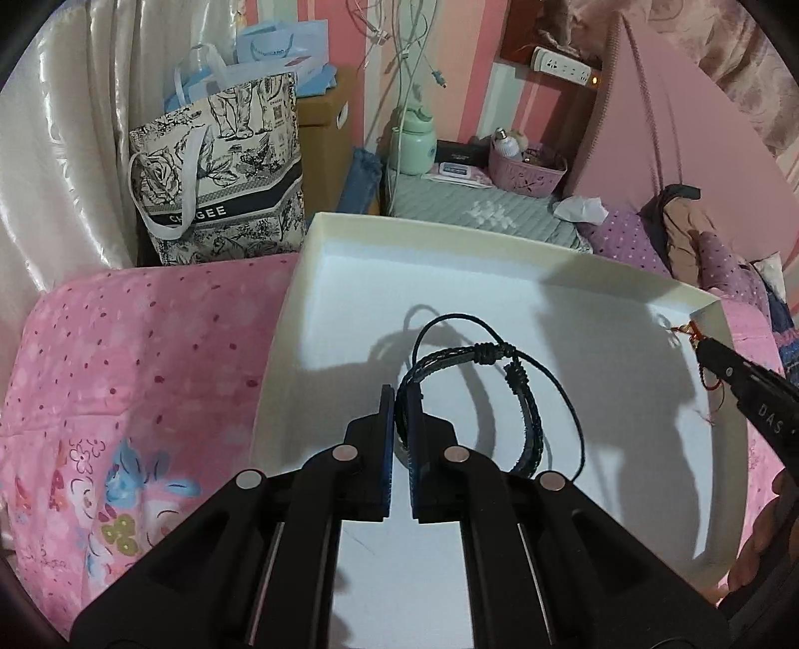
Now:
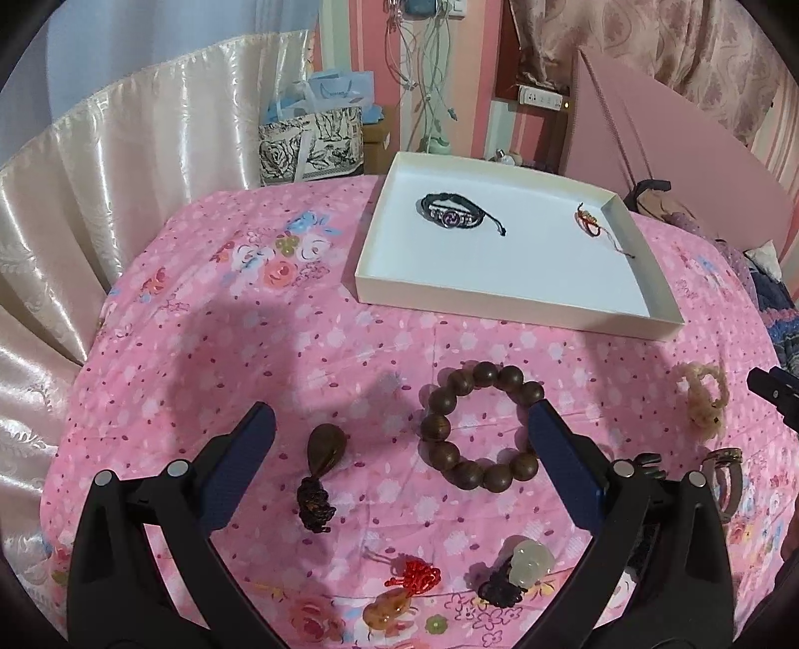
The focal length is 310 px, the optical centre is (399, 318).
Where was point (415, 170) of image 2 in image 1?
[362, 254]
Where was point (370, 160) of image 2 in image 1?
[312, 154]
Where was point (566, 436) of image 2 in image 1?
on the gripper
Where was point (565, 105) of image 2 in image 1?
[592, 80]
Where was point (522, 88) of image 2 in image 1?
[539, 51]
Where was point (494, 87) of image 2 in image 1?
[499, 45]
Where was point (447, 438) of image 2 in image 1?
out of view
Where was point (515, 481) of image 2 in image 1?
out of view
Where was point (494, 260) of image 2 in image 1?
hidden
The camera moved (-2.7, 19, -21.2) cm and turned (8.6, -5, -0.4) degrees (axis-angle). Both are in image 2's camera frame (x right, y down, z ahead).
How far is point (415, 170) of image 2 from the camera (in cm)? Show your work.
Match in image 1: (362, 254)
Lens distortion: too large to triangulate
Estimated depth ≈ 38.4 cm
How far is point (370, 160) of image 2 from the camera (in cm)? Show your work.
Match in image 1: (312, 154)
Lens distortion: too large to triangulate
Estimated depth ≈ 70.7 cm
